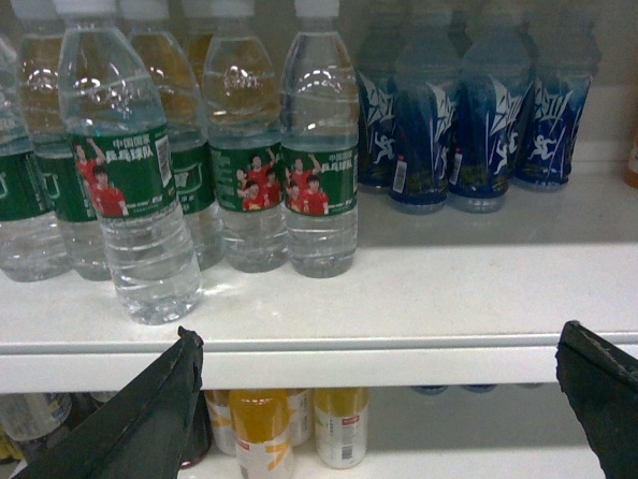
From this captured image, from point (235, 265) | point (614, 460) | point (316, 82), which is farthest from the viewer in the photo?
point (235, 265)

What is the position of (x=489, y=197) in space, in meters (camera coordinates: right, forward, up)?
(0.192, 0.478, 0.048)

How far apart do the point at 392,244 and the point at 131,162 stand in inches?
10.10

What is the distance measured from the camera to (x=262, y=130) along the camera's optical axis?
13.16 inches

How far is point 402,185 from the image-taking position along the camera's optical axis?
48.2 cm

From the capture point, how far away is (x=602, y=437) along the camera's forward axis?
84 millimetres

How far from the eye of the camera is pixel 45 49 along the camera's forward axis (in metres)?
0.313

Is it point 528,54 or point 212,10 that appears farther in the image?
point 528,54

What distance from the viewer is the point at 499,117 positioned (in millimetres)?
438

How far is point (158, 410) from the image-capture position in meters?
0.078

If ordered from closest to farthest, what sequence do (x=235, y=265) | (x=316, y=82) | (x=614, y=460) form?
(x=614, y=460) < (x=316, y=82) < (x=235, y=265)

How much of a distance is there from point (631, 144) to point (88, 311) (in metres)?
0.675

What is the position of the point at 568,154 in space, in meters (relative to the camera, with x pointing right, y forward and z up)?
(0.305, 0.514, 0.105)

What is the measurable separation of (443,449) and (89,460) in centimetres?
57.8

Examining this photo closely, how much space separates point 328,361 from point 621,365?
24.6cm

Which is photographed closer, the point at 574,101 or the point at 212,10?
the point at 212,10

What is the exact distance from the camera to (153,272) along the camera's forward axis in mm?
306

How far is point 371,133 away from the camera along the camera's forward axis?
1.677ft

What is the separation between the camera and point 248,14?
0.311 meters

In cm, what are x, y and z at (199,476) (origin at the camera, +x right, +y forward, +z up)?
(-14.6, 52.6, -29.1)

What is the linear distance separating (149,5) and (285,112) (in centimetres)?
11.5

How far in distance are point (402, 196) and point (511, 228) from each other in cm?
12.4

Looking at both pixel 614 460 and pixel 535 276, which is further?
pixel 535 276
